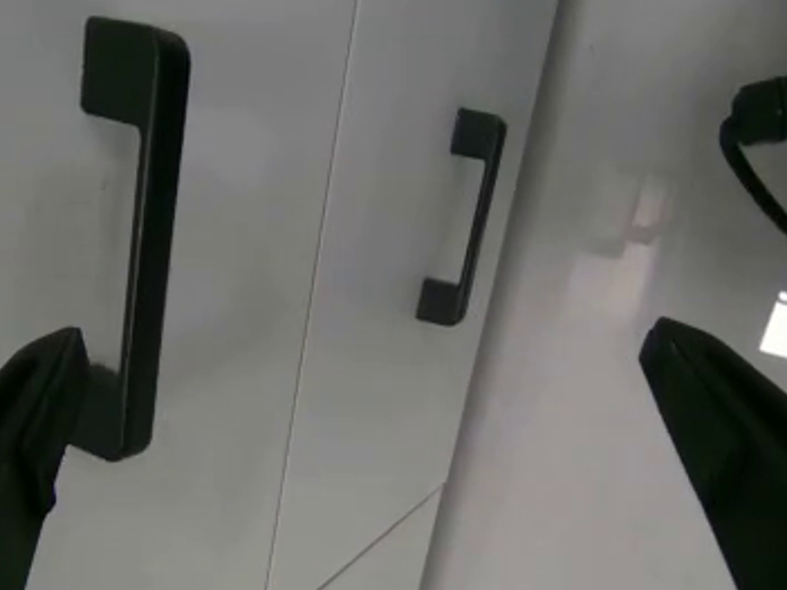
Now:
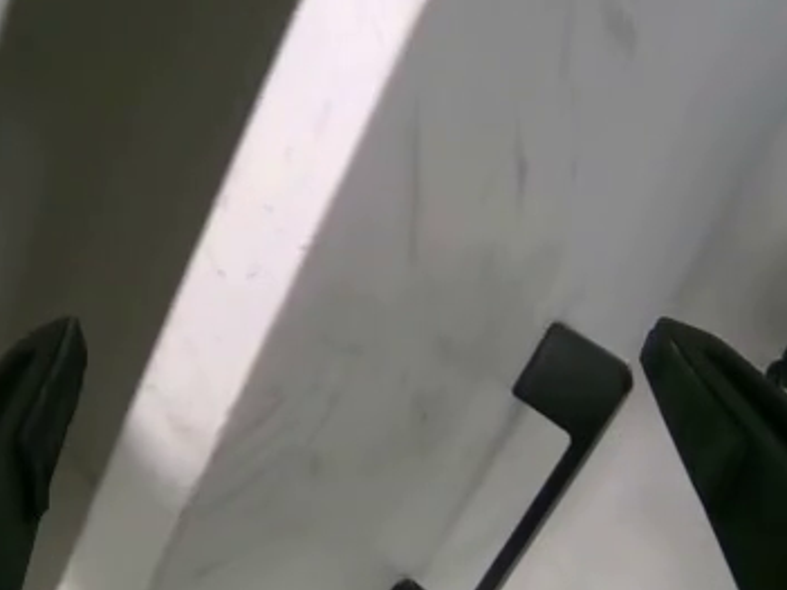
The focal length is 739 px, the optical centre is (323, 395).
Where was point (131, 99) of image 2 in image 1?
out of view
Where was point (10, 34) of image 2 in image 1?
out of view
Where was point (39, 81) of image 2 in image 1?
out of view
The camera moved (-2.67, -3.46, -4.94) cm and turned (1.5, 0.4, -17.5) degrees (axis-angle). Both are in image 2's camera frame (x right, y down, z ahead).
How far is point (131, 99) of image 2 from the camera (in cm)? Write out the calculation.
In image 1: out of view, so can't triangulate
Estimated depth ≈ 15.3 cm
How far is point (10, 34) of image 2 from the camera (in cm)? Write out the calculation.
In image 1: out of view, so can't triangulate
Estimated depth ≈ 13.1 cm
